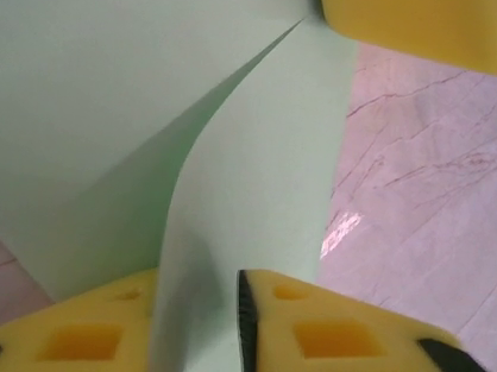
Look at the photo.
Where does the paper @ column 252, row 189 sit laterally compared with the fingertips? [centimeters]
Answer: right 1.0 cm
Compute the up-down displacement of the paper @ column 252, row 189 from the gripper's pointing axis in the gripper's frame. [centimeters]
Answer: up 1.5 cm
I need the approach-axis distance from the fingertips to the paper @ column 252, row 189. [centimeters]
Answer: 1.5 cm
